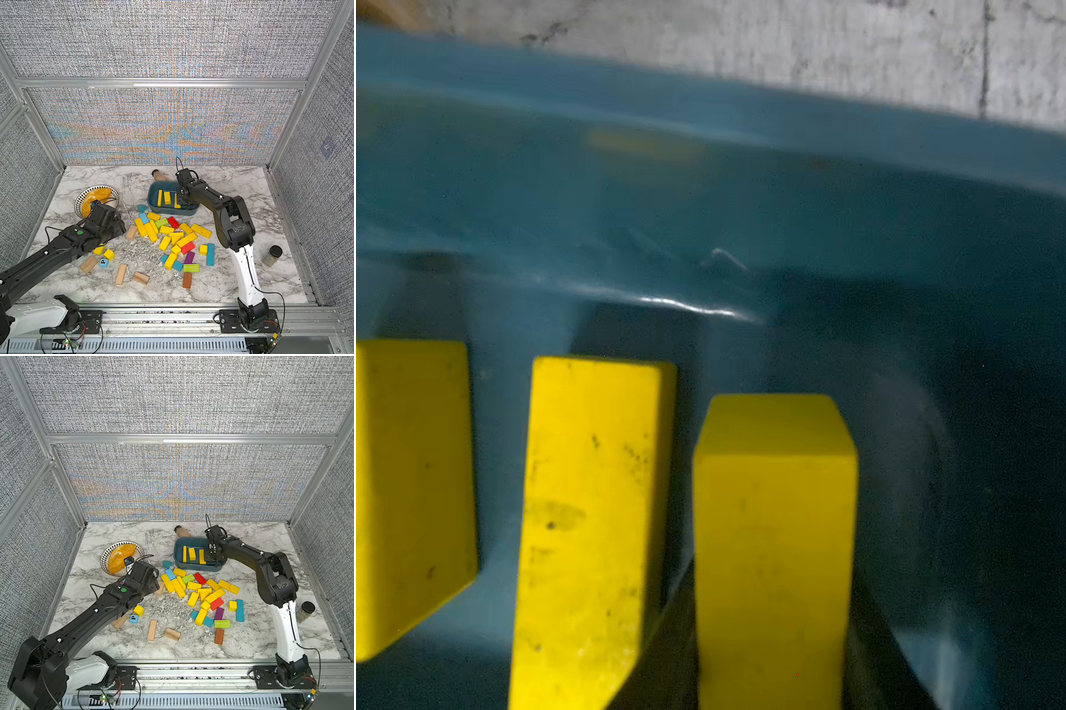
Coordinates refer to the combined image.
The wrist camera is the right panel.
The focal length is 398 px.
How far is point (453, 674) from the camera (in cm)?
10.2
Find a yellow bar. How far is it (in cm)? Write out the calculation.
Position in the image: (773, 539)
Edge pixels: (694, 552), (853, 552)
Span in pixels = 853 - 694 = 159 px
Actual span: about 2.6 cm
Distance = focal length * actual span / span in pixels = 398 * 2.6 / 159 = 6.5 cm
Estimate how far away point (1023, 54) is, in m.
0.102
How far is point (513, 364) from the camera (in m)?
0.102
